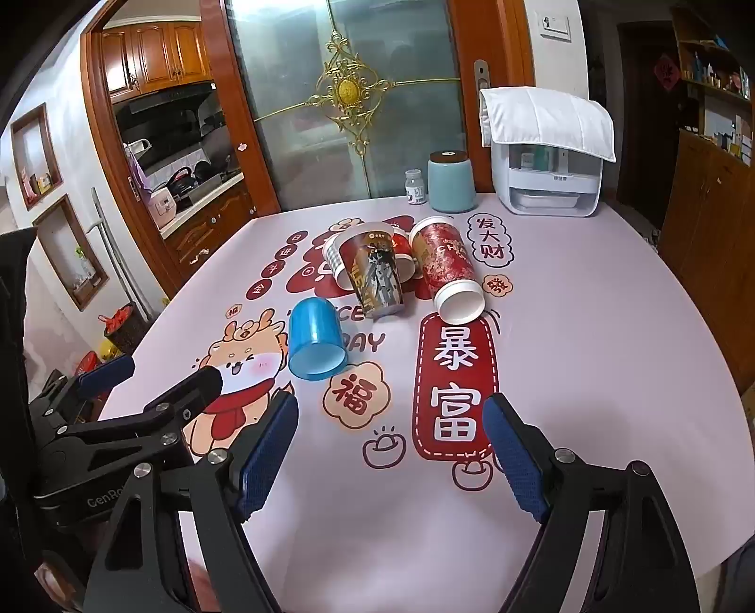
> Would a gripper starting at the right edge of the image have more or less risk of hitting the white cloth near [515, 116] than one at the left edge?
More.
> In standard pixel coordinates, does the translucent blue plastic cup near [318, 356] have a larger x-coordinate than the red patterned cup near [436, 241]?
No.
